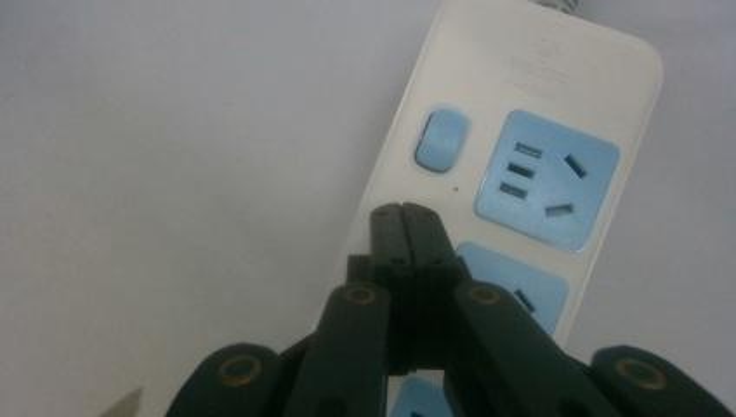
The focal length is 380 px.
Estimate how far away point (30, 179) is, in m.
0.154
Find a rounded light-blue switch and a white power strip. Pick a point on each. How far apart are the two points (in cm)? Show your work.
Rounded light-blue switch: at (445, 129), depth: about 11.3 cm
White power strip: at (509, 152), depth: about 11.3 cm
Gap in the image plane: about 2.0 cm
Depth gap = 11.3 - 11.3 = 0.0 cm
Distance = sqrt(gap in the image plane^2 + depth gap^2) = sqrt(2.0^2 + 0.0^2) = 2.0 cm
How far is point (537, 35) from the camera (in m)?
0.115
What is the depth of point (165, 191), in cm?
15.0
